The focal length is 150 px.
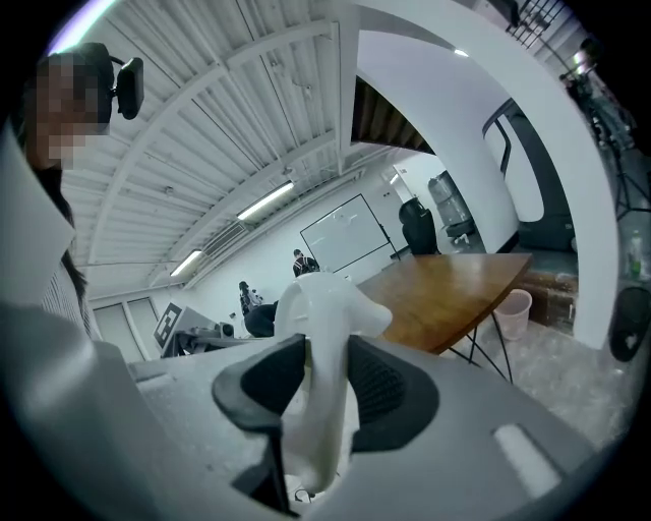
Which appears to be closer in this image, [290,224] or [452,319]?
[452,319]

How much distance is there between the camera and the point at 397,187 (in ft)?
12.175

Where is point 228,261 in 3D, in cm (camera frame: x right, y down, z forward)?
(-275.4, 6.1, 384.4)

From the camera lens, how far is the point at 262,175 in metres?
2.221

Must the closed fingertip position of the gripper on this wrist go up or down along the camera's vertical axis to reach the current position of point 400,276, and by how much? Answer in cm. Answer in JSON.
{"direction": "down", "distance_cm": 5.7}

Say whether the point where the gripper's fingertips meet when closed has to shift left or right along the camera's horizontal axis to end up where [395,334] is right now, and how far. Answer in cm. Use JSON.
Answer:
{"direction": "right", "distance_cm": 22.2}

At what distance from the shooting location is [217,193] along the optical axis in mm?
2149

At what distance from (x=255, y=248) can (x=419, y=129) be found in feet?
13.172

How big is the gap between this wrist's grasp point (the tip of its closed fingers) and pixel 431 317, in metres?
0.455

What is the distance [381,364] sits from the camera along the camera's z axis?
2.51 inches

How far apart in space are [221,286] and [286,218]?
2.712 m

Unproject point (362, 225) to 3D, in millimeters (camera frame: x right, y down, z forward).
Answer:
(563, -533, 2378)

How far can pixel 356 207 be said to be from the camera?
7.768ft

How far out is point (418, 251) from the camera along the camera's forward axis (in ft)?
3.823

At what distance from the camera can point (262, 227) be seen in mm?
3455

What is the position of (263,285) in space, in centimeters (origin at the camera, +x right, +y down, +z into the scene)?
(-166.6, 70.1, 383.9)

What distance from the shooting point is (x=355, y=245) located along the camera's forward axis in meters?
2.437

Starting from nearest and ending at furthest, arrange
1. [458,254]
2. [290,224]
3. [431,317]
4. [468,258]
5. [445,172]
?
[431,317] → [468,258] → [458,254] → [445,172] → [290,224]

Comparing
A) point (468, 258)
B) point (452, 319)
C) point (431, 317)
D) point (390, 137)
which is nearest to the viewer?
point (452, 319)

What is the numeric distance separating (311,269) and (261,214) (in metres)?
1.949

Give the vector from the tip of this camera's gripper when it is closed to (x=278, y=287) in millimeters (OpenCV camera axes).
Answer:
(-1263, 690, 3726)

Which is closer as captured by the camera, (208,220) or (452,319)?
(452,319)

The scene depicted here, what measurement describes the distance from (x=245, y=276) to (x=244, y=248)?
74.2cm

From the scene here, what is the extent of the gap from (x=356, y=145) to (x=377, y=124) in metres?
0.566

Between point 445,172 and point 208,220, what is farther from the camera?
point 208,220

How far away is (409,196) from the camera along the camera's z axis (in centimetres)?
364.5

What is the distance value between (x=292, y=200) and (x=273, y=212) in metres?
0.584
